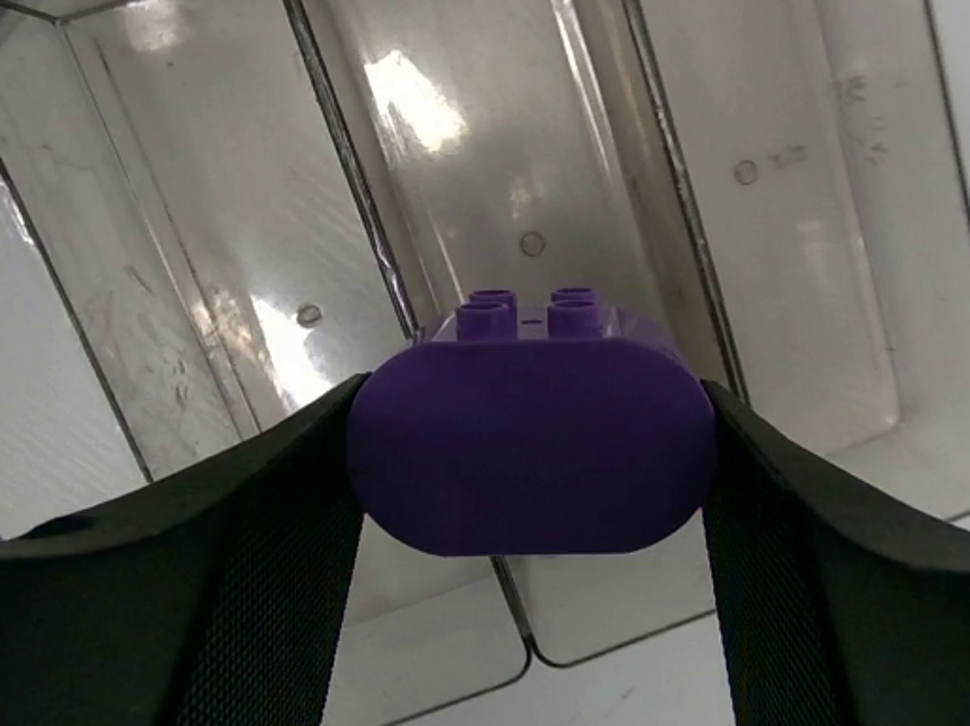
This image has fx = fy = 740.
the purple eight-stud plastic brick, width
Approx. 2.3 inches
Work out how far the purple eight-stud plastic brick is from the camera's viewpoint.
Approx. 4.6 inches
